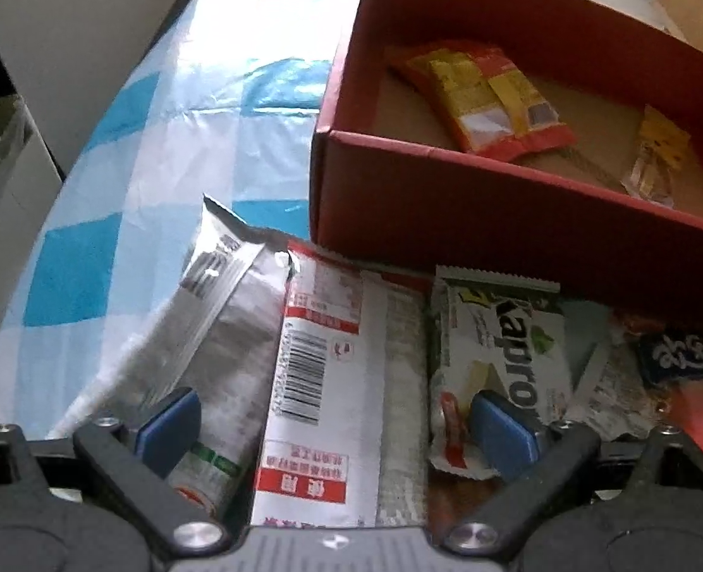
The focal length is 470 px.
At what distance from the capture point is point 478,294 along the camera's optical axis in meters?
0.180

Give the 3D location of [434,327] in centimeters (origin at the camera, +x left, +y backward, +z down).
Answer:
(-3.1, -17.5, 1.5)

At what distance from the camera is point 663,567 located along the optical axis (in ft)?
0.151

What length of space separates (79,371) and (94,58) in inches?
14.21

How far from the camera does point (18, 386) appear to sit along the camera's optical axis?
0.554 ft

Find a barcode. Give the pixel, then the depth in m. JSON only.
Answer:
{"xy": [302, 376], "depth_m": 0.150}

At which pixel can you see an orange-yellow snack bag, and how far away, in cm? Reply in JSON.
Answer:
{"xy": [482, 95], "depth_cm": 23.7}

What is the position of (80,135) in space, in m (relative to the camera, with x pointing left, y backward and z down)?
(0.259, -0.382, -0.145)

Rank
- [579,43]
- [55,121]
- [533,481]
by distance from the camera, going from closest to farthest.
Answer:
[533,481] < [579,43] < [55,121]

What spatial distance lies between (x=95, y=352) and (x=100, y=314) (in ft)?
0.056

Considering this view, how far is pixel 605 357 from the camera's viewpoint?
17.7 cm

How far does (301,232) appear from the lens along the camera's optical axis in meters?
0.203

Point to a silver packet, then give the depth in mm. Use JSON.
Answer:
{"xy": [212, 316], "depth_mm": 154}

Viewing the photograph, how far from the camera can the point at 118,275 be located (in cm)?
18.9

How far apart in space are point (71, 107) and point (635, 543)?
47.2 cm

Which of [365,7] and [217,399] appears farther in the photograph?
[365,7]

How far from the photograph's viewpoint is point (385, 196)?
0.522ft

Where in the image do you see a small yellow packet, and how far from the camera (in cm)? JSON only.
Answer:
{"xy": [655, 148], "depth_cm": 25.5}

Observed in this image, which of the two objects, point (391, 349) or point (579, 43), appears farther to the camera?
point (579, 43)

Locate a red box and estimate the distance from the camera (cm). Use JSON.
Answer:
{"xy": [519, 218], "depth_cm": 15.8}

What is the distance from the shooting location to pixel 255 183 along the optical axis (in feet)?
0.705
